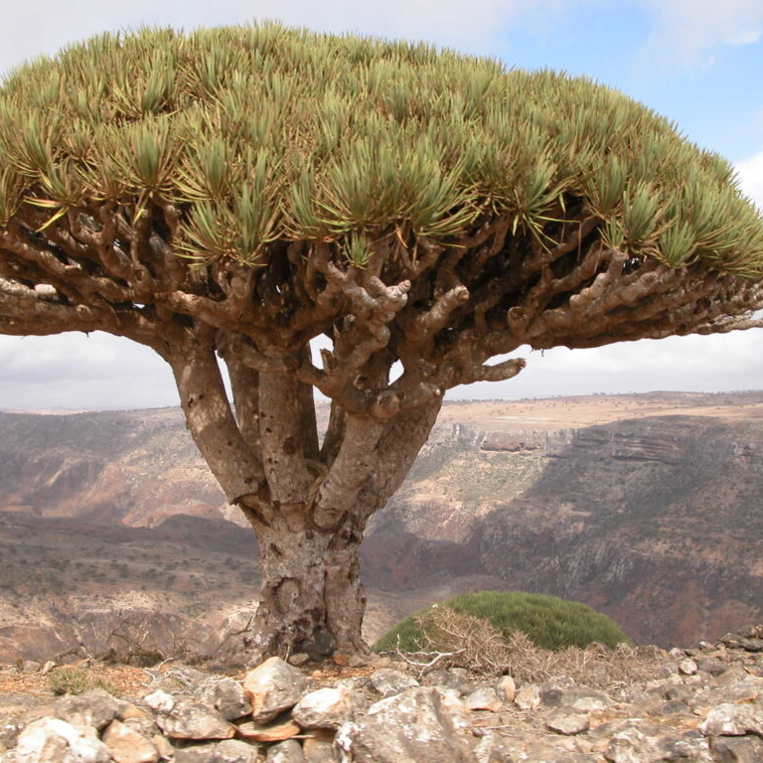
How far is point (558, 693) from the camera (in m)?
5.090
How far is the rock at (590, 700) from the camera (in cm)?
487.5
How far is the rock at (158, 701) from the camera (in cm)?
419.9
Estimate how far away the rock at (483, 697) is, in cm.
488.3
